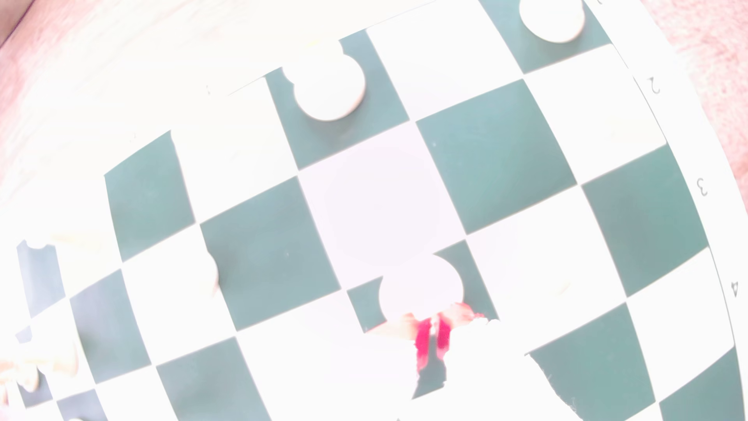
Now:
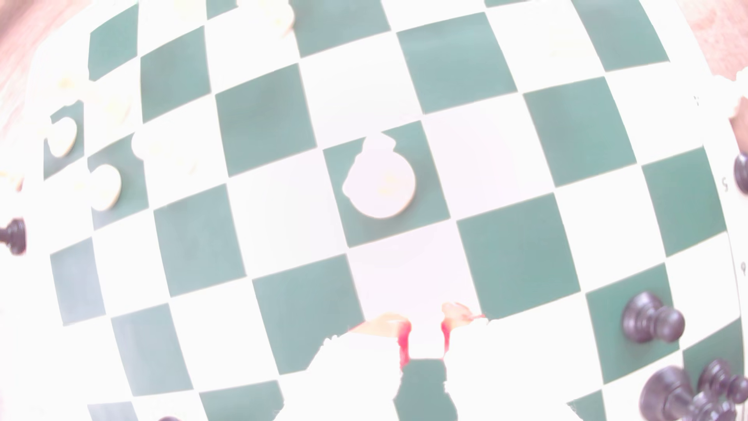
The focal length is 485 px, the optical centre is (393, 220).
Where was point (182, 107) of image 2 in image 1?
[128, 375]
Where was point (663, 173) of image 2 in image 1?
[683, 400]
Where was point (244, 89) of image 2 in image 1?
[184, 365]
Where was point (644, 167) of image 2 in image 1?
[662, 403]
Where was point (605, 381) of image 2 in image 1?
out of view
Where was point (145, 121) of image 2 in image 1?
[97, 381]
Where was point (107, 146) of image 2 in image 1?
[71, 396]
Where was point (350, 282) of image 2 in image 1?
out of view
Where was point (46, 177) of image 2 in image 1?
[27, 407]
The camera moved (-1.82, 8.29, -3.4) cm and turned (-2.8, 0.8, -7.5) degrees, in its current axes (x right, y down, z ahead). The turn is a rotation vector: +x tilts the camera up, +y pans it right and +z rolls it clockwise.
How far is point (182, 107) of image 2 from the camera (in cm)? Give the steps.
In image 1: (128, 375)
Lens distortion: too large to triangulate
Depth by eye ≈ 17.6 cm
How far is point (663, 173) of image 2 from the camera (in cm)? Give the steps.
In image 1: (683, 400)
Lens distortion: too large to triangulate
Depth by eye ≈ 15.6 cm
